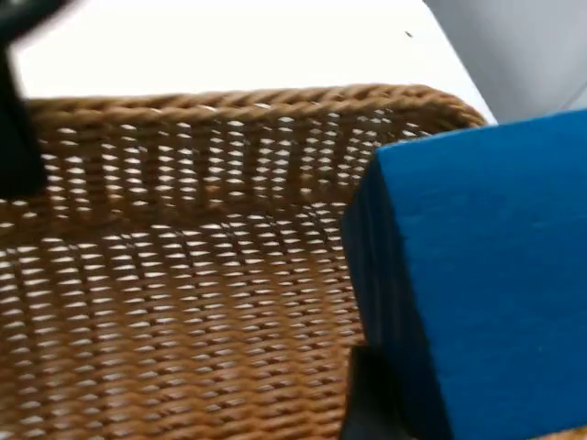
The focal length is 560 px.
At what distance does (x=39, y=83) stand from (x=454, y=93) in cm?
41.3

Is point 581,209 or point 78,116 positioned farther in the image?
point 78,116

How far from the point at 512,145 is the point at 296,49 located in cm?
51.0

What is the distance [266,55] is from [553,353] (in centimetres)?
51.4

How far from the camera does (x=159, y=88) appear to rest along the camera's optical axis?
495mm

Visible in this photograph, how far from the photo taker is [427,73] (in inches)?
24.37

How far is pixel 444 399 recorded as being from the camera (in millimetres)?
84

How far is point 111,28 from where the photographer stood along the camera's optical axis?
20.22 inches

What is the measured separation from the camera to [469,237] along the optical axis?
0.09 meters

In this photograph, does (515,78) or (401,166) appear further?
(515,78)

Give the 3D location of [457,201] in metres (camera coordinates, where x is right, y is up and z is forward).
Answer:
(0.027, 0.006, 0.092)

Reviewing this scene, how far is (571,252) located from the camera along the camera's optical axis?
0.304ft

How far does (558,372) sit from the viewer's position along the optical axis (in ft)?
0.28

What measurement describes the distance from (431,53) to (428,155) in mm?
594

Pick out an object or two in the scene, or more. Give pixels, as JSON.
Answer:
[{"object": "basket", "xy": [183, 275]}]

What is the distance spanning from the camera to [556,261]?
0.09 meters

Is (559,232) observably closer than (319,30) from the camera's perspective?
Yes

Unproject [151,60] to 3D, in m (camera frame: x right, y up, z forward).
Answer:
(-0.127, 0.160, 0.509)
